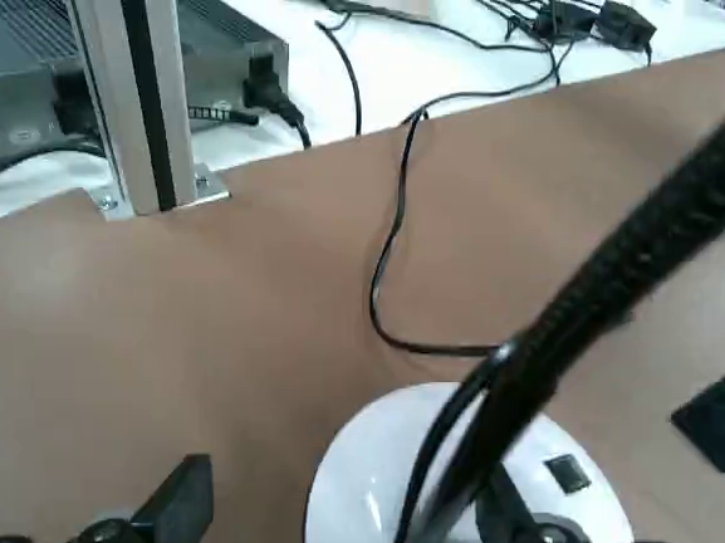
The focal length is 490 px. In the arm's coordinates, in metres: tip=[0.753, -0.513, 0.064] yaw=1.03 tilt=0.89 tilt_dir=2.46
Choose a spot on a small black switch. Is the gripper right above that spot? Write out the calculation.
Small black switch: at (566, 470)
Where the gripper would land: (331, 518)
Error right in the picture ≈ 0.102 m
Error up in the picture ≈ 0.026 m
Picture right, in the arm's axes = (cos(yaw), sin(yaw)) = (cos(1.03), sin(1.03)) = (0.515, 0.857)
Picture up, in the arm's axes = (-sin(yaw), cos(yaw)) = (-0.857, 0.515)
Move = error right × picture right + error up × picture up = 0.102 × (0.515, 0.857) + 0.026 × (-0.857, 0.515) = (0.030, 0.101) m
Goal = tip + move = (0.753, -0.513) + (0.030, 0.101) = (0.783, -0.412) m
Length of the move = √(0.030² + 0.101²) = 0.105 m
Lined up (within 0.02 m)? 0.105 ≥ 0.02, so no
